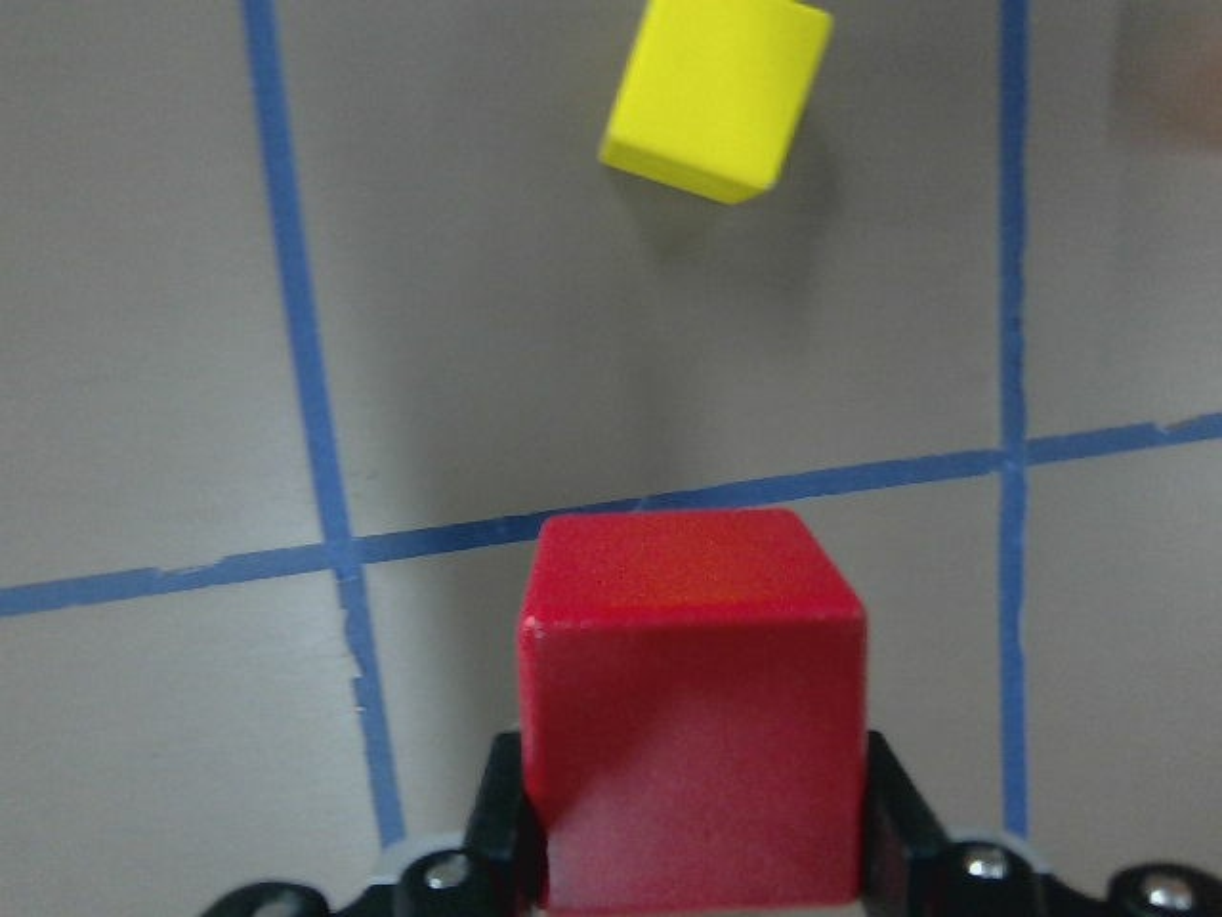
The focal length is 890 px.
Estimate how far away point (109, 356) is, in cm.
29.4
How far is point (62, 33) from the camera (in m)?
0.275
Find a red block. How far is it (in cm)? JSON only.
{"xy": [694, 640], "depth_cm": 13.2}
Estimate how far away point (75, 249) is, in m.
0.287
